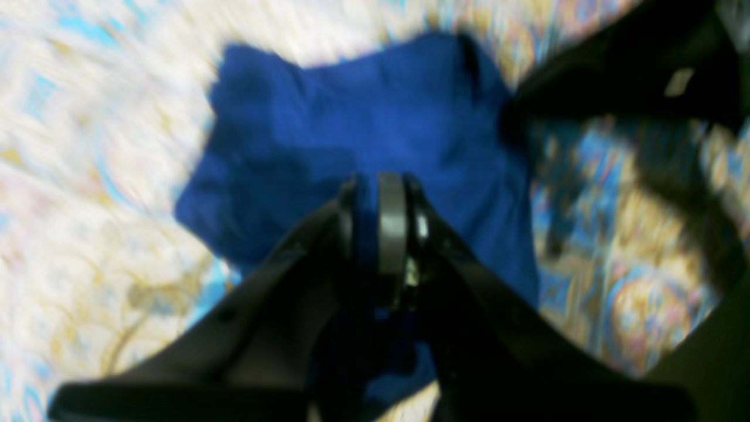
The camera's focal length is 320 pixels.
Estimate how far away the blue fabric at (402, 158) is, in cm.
22.2
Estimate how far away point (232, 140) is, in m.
0.20
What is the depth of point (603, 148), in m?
0.26
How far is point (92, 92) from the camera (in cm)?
18.6
